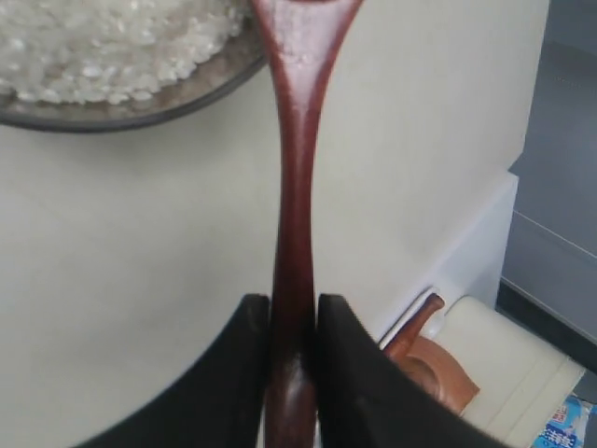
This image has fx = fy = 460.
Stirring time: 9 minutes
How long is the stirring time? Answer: 9 minutes
Give the depth of the spot at [100, 315] relative to the camera. (Unit: centimeters) Answer: about 23.6 cm
Distance between the reddish-brown wooden spoon @ [298, 187] and the spot @ [141, 113] please
(Unit: centimeters) Answer: about 4.8 cm
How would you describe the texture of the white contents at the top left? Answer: grainy and lumpy
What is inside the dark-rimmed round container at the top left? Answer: white rice-like grains
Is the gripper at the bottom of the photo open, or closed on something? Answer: closed on a utensil handle
